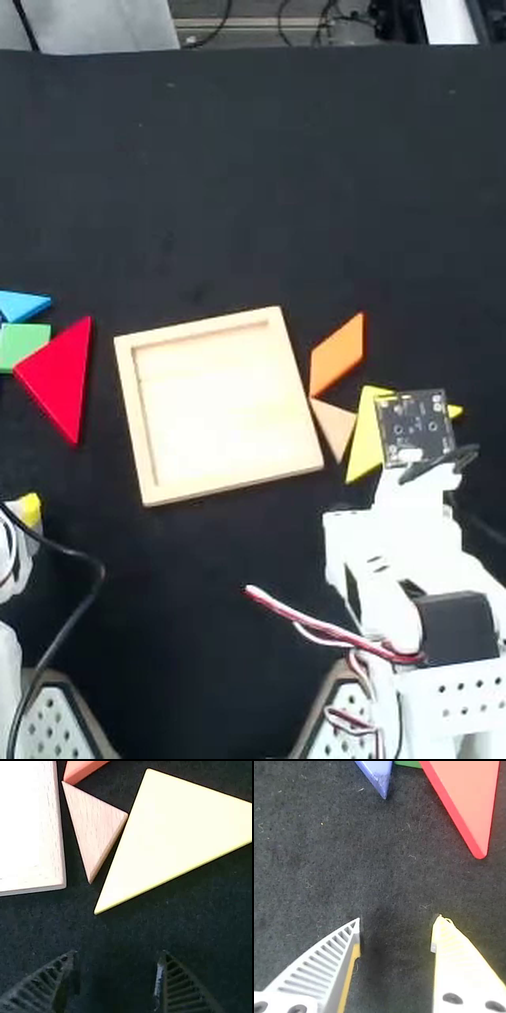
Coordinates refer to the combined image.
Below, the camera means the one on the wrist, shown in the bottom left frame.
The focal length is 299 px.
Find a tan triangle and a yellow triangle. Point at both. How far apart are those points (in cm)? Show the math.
Tan triangle: at (93, 827), depth ≈ 13.6 cm
Yellow triangle: at (181, 837), depth ≈ 13.1 cm
Gap in the image plane ≈ 3.9 cm
Depth gap = 13.6 - 13.1 = 0.5 cm
Distance = √(gap in the image plane² + depth gap²) = √(3.9² + 0.5²) = 3.9 cm
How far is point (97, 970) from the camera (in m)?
0.133
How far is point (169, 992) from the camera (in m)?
0.101
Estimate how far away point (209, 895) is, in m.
0.132
